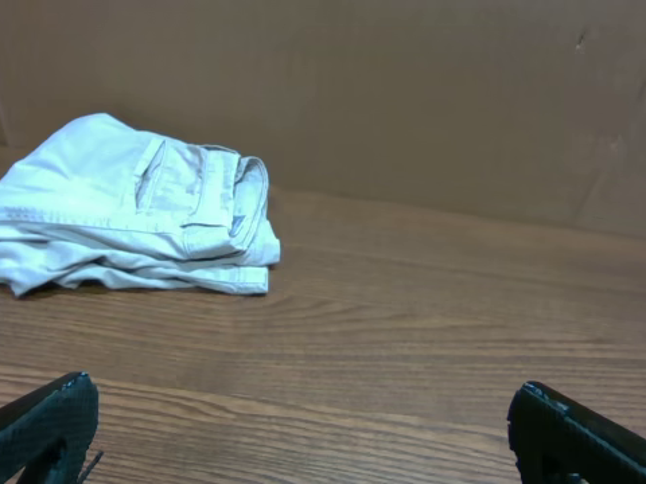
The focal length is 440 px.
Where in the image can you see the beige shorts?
(117,209)

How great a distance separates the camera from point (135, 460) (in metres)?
0.24

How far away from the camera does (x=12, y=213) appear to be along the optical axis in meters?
0.35

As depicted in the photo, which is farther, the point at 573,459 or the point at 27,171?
the point at 27,171

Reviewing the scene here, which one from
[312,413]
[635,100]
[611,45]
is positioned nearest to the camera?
[312,413]

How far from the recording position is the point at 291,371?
322 mm

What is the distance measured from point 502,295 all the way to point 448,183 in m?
0.20

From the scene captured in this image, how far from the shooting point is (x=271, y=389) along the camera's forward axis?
30.4 cm

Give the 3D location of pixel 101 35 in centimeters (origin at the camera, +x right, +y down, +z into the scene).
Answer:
(-26.5, -24.7, 50.9)

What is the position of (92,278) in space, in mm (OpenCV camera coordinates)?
(-193, 31, 356)

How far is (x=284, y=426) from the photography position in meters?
0.28

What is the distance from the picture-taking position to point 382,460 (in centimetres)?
27.1

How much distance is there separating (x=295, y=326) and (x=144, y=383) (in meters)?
0.13

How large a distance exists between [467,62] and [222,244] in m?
0.36

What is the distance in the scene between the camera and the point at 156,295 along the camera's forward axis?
1.219 feet

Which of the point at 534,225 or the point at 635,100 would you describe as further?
the point at 534,225

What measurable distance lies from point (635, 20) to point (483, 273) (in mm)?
332

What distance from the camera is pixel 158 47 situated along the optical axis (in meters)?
0.52

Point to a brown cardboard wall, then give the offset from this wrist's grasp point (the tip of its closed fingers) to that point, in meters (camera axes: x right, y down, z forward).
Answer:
(415,93), offset (0.117, -0.217, 0.447)
